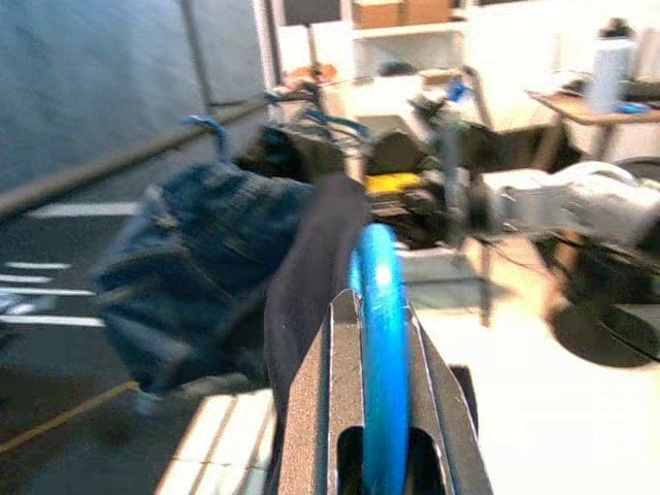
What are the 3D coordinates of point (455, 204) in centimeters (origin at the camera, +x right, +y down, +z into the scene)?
(11.6, -3.8, 40.0)

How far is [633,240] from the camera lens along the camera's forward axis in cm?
33.9

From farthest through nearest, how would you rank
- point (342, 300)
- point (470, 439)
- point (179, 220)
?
1. point (179, 220)
2. point (342, 300)
3. point (470, 439)

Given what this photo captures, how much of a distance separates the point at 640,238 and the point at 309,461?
0.369m

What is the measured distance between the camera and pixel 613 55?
112.1 centimetres

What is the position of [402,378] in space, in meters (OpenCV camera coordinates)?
(0.011, 0.021, 0.066)

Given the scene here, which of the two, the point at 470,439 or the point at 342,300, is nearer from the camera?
the point at 470,439

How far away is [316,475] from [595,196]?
1.229 ft

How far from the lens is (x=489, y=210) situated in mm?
391

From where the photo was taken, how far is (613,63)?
1123 mm

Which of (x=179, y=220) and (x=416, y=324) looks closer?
(x=416, y=324)

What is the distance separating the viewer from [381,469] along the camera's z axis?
64 millimetres

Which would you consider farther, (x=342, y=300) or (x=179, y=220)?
(x=179, y=220)

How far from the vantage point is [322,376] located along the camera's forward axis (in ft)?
0.254

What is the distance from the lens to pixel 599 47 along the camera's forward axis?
116.8 cm

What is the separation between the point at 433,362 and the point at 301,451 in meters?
0.030

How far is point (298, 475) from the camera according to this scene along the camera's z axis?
0.064 metres

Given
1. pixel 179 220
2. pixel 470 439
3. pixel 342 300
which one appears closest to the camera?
pixel 470 439

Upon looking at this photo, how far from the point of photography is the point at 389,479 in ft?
0.211

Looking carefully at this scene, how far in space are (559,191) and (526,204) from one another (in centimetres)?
2.9

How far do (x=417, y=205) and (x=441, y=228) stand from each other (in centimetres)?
3.3

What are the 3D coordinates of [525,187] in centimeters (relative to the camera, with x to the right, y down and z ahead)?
(17.4, -5.3, 38.1)
